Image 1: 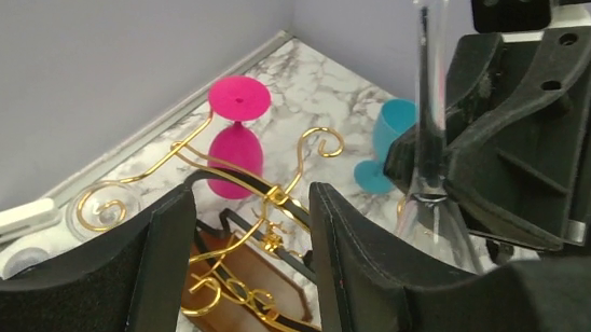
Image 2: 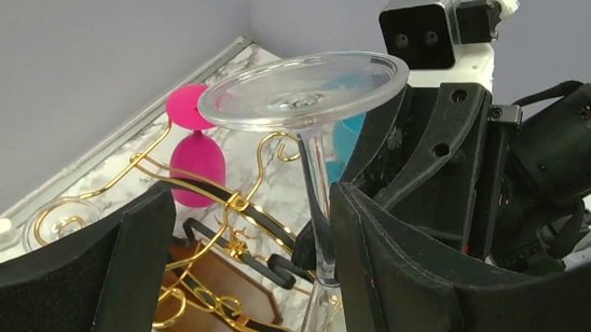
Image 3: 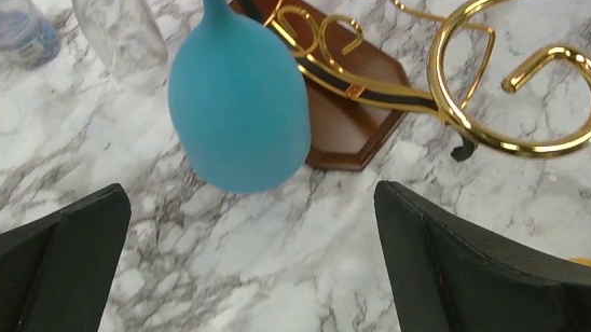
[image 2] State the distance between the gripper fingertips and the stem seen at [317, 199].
0.026 meters.
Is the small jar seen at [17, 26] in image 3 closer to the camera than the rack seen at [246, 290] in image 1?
Yes.
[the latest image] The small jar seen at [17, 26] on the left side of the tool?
Yes.
